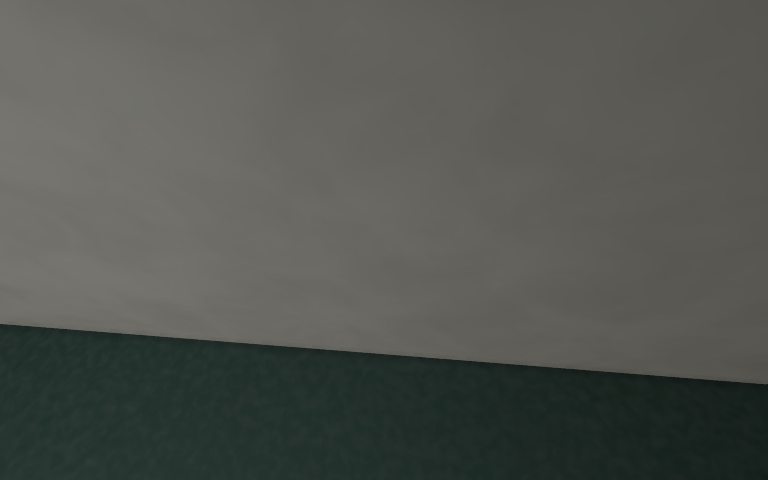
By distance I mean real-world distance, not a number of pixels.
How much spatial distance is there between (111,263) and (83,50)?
33.99 inches

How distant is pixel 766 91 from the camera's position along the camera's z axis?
0.56m

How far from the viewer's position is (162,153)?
2.627 feet

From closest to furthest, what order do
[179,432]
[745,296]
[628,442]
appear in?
[745,296], [628,442], [179,432]

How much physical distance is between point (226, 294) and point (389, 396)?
81.1cm

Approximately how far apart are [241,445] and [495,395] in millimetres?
1085

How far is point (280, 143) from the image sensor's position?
0.74 metres

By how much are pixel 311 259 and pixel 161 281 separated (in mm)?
627

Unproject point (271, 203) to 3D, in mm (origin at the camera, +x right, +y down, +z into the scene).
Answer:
(-263, -85, 905)

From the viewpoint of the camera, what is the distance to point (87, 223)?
1.07 metres

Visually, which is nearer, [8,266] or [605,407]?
[8,266]

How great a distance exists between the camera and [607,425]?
1538 mm

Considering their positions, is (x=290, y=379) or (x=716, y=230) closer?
(x=716, y=230)

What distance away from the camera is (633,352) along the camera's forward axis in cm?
143.7

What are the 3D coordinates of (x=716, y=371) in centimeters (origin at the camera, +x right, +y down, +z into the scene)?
(130.0, 51.4, 151.0)

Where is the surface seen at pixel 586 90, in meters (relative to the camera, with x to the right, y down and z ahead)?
(0.306, -0.226, 0.584)

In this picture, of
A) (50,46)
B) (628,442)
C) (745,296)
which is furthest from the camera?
(628,442)

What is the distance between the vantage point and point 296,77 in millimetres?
618

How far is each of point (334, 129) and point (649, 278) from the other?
2.912 feet

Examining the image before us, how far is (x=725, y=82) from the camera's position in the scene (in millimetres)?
551

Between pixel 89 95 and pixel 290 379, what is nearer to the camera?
pixel 89 95

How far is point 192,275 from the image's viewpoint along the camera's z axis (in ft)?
4.21

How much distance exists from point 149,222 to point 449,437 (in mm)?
1338
